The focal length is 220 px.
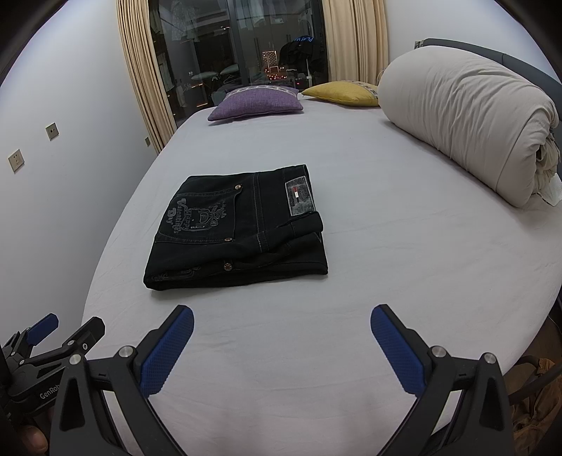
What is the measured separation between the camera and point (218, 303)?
0.244 metres

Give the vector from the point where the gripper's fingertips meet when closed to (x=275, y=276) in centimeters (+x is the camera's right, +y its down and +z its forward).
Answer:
(-0.6, 0.5, 13.2)

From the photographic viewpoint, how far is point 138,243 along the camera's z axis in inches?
13.14

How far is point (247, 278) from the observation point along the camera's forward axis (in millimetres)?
263

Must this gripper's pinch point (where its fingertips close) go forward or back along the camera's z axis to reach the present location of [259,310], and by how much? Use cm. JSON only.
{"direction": "forward", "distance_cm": 10.5}

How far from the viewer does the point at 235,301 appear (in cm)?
24.5

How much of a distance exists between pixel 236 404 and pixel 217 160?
537 mm

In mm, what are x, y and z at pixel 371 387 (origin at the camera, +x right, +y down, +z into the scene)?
(88, 139, 161)

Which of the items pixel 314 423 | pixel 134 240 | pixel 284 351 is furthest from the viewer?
pixel 134 240

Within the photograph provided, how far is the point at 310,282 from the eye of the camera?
0.253m

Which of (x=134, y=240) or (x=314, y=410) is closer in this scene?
(x=314, y=410)

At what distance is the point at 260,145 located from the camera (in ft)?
1.843

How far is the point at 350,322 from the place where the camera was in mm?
213

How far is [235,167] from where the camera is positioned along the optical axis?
0.482 meters

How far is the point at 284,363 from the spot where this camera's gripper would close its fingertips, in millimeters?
103

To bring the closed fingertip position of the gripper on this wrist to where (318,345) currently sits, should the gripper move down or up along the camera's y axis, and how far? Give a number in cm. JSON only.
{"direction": "down", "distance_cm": 6.8}

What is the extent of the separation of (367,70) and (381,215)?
3122mm

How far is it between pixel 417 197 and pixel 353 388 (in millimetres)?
360

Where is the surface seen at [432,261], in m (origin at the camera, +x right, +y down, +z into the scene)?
(0.218, 0.027, 0.252)

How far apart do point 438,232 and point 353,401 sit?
28.8cm

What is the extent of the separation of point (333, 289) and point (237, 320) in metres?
0.114

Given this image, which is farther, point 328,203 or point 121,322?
point 328,203

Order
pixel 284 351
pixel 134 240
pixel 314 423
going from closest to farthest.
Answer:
1. pixel 314 423
2. pixel 284 351
3. pixel 134 240

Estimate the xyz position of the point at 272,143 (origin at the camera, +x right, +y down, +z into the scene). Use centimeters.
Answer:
(-2.1, -28.2, 56.6)

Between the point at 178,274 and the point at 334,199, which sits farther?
the point at 334,199

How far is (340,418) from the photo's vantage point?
144 mm

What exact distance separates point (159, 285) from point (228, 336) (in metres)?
0.127
